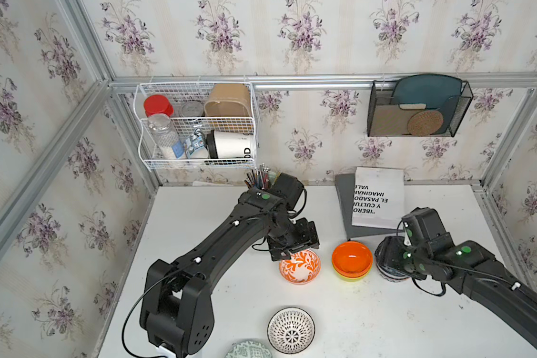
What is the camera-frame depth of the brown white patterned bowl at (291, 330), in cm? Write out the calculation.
Real span ≈ 11.6 cm
Opposite edges: (274, 313), (308, 347)
Span in the image = √((308 - 274)² + (347 - 313)²) = 48 px
Focal length ≈ 350 px
Distance from the camera = focal length × real span / span in the image = 350 × 11.6 / 48 = 84.6 cm
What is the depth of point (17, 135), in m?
0.690
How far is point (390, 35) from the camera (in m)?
0.908
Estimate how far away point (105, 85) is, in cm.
93.2
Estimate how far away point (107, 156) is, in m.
0.982
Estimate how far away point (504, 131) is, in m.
1.111
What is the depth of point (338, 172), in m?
1.243
